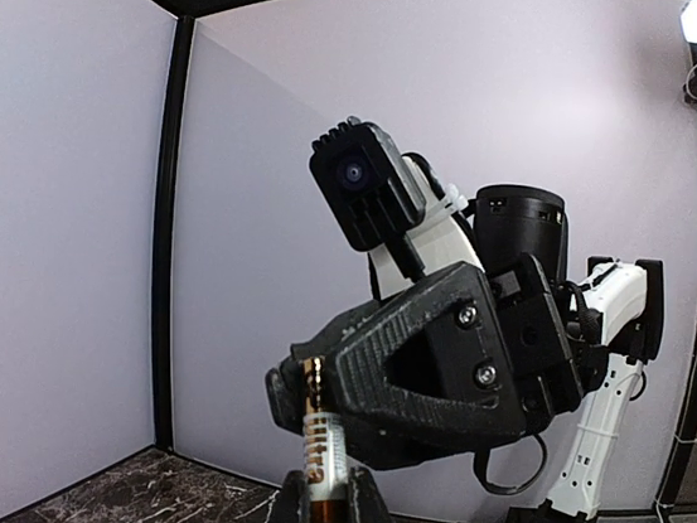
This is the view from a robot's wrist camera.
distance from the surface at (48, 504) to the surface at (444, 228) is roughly 734 mm
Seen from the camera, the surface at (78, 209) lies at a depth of 638 mm.
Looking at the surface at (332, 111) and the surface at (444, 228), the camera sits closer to the surface at (444, 228).
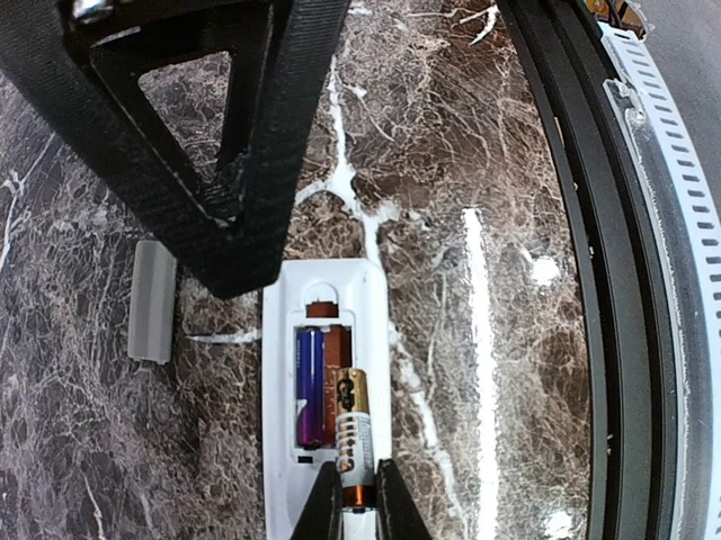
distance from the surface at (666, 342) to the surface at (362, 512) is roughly 174 mm
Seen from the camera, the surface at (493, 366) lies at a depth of 154 mm.
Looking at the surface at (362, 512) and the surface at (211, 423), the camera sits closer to the surface at (362, 512).
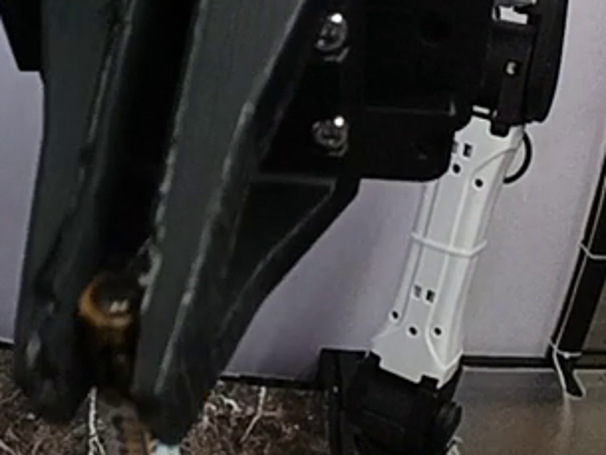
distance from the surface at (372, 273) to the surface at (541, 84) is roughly 379 mm
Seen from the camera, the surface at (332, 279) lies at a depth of 759 mm.
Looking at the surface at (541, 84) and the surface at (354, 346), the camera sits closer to the surface at (541, 84).
